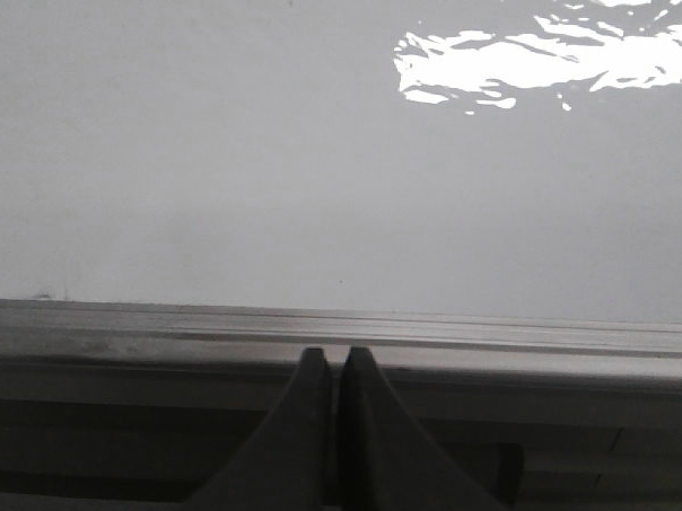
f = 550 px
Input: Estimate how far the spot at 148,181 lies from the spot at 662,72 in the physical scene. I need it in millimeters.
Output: 176
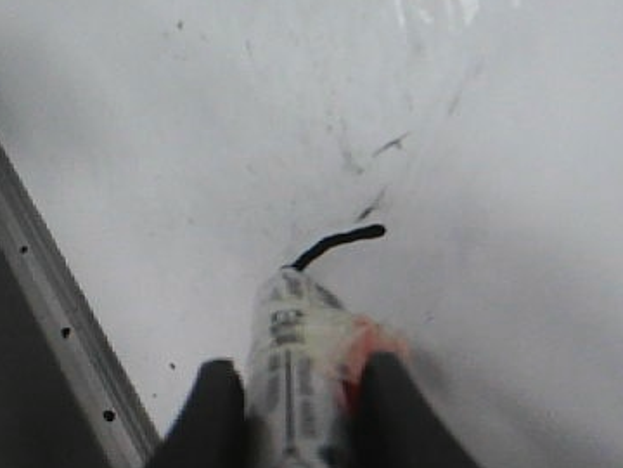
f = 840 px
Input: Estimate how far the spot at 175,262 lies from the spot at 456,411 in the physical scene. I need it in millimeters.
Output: 88
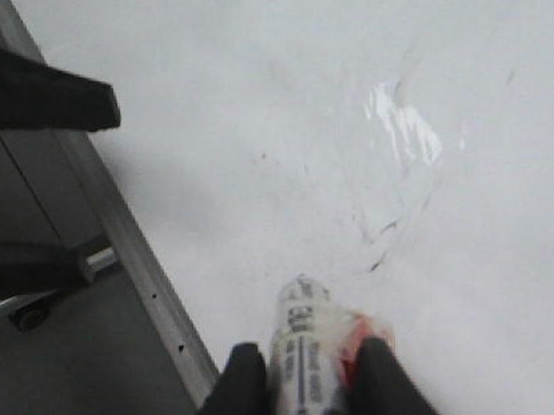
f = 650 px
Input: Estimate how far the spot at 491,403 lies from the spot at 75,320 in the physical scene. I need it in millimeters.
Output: 1182
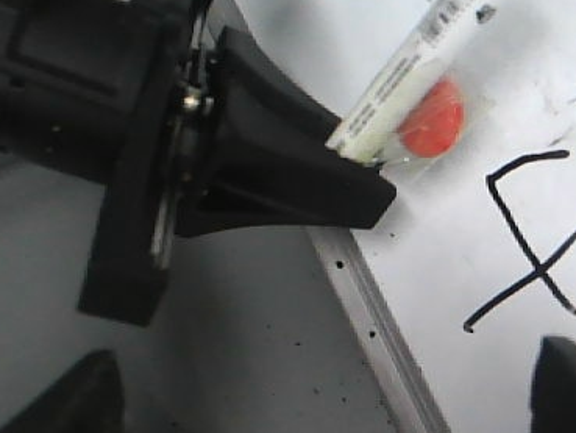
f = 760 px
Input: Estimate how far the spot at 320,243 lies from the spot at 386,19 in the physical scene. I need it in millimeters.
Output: 96
